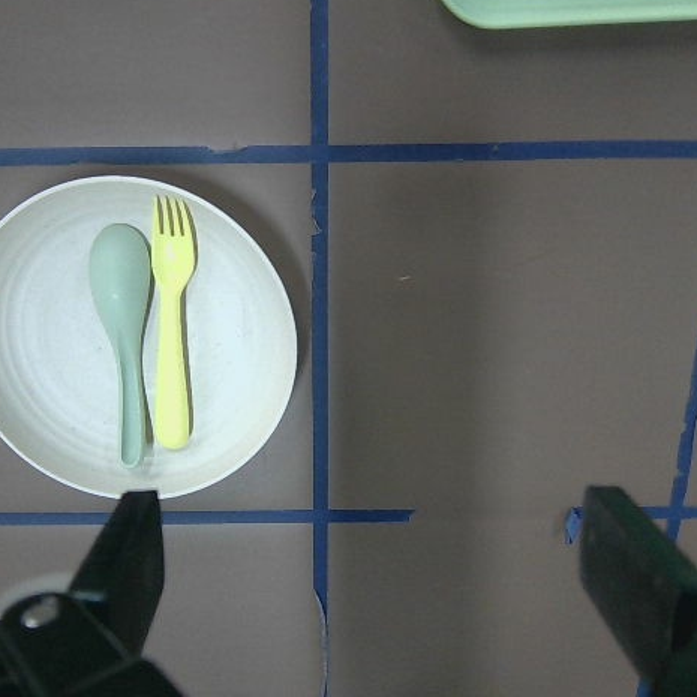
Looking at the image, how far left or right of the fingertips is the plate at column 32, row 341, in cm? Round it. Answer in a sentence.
The arm's lateral step to align the jaws with the plate at column 32, row 341 is 19 centimeters left.
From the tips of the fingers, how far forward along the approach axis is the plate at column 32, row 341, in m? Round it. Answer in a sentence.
The along-axis distance from the fingertips to the plate at column 32, row 341 works out to 0.27 meters.
